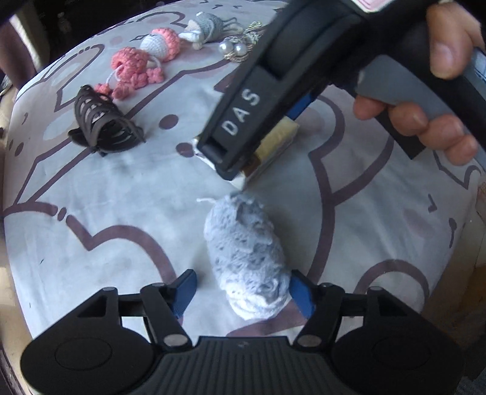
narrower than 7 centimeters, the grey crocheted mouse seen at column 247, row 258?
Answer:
Yep
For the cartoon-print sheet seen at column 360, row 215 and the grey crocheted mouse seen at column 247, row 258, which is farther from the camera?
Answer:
The cartoon-print sheet
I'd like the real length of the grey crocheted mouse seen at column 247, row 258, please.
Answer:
7.8 centimeters
